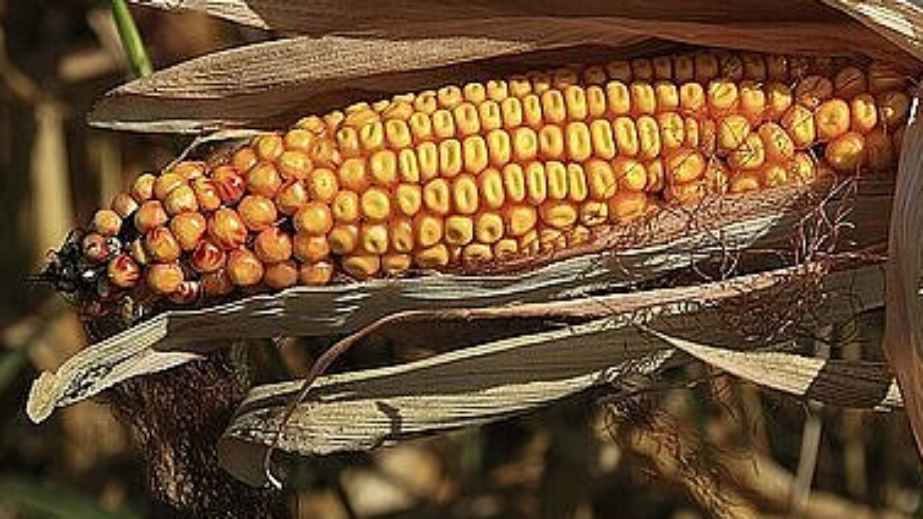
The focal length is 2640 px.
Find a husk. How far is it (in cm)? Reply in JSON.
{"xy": [512, 287], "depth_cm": 48.8}
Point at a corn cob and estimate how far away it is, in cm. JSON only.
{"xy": [485, 170], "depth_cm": 48.6}
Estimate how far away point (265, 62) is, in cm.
52.2
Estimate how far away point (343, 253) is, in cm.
49.1
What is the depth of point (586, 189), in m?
0.487
